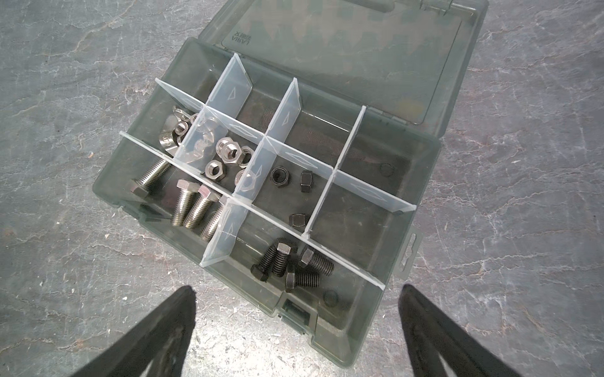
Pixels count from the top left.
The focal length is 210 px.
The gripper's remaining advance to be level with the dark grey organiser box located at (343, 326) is 6.3 cm.
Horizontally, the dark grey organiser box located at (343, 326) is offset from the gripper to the right.
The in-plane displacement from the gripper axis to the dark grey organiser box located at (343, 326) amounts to 4.7 cm right and 12.7 cm down.
